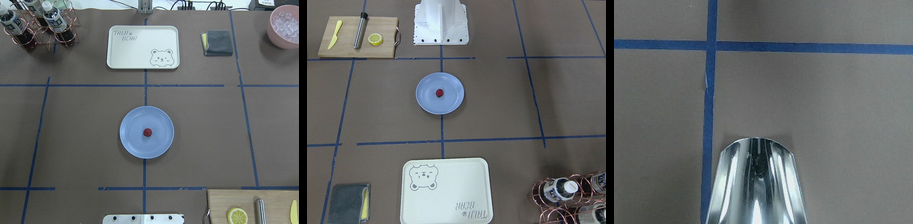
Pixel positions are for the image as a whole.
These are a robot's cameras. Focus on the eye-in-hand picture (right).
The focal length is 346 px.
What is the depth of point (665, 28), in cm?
36.2
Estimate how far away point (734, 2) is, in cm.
36.2
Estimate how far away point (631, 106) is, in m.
0.358
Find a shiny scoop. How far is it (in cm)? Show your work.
Location: (756, 214)
Edges: (709, 205), (803, 205)
Apparent size = 803 − 709 = 94 px
Actual size ≈ 9.0 cm
Distance = focal length × actual size ÷ apparent size = 346 × 9.0 ÷ 94 = 33.1 cm
